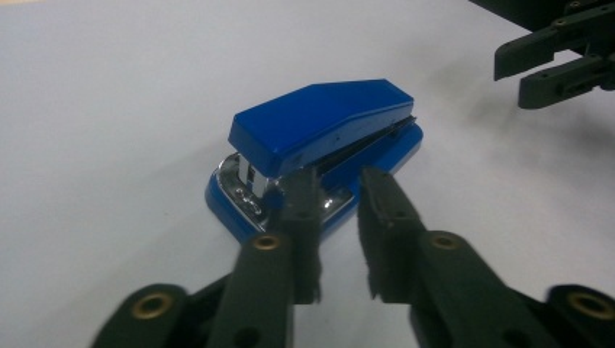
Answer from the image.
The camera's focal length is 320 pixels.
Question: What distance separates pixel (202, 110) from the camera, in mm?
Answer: 187 millimetres, roughly.

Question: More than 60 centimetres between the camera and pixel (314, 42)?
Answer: No

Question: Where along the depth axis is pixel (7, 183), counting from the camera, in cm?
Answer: The camera is 13.4 centimetres from pixel (7, 183).

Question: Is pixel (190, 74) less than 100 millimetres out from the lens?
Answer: No

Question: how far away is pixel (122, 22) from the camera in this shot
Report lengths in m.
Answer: 0.226 metres from the camera.

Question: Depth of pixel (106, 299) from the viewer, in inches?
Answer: The camera is 4.5 inches from pixel (106, 299).

